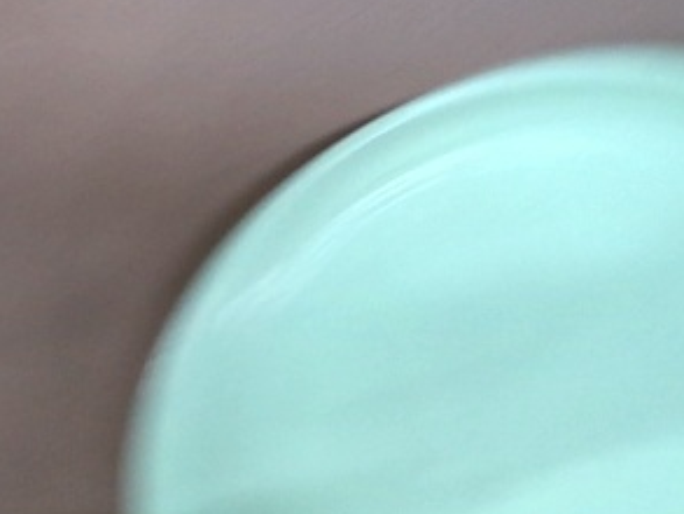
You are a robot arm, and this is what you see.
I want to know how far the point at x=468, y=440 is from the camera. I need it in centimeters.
22.6 centimeters.
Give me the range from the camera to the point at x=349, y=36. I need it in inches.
8.0 inches.
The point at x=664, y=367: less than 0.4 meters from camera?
Yes.
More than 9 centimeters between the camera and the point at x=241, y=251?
Yes.
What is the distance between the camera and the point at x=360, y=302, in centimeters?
21.5 centimeters.
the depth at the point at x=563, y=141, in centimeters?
20.7 centimeters.
